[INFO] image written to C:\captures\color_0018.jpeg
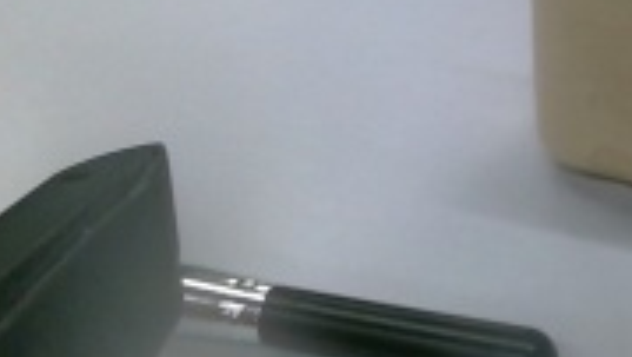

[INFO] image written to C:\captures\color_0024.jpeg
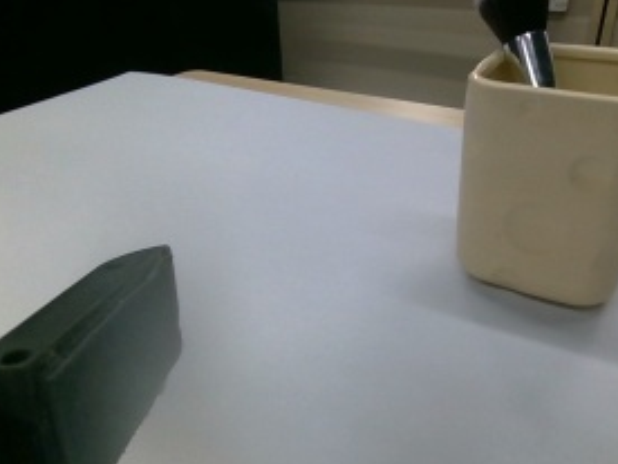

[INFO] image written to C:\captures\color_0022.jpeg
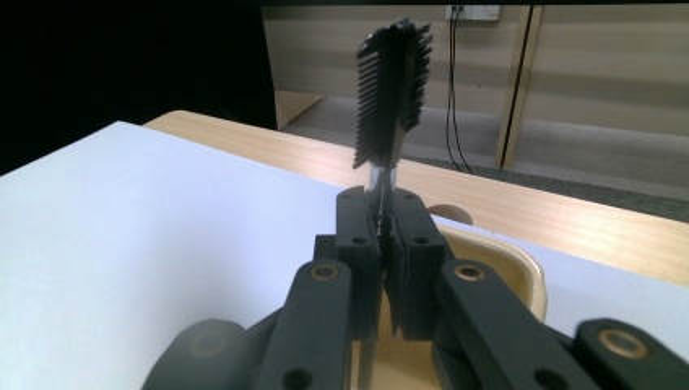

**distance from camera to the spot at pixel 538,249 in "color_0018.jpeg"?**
Around 9.2 inches.

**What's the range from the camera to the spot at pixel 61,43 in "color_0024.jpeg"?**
Around 40.9 inches.

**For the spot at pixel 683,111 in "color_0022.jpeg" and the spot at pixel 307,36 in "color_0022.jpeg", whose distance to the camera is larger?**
The spot at pixel 307,36 in "color_0022.jpeg".

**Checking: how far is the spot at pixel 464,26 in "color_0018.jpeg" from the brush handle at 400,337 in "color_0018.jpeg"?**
Around 7.7 inches.

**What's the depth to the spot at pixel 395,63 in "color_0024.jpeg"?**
Around 62.5 inches.

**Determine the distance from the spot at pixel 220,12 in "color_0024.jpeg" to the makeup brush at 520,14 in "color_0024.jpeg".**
Around 48.1 inches.

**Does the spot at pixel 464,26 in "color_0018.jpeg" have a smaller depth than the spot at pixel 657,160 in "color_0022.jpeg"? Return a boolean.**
True

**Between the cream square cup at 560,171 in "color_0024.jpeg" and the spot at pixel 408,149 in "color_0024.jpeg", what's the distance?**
Around 8.6 inches.

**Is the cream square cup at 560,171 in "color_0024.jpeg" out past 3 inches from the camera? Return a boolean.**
True

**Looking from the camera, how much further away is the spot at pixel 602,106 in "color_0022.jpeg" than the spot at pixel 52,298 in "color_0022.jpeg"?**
Around 35.1 inches.

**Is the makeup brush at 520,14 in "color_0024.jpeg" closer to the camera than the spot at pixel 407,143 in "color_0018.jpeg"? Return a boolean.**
True

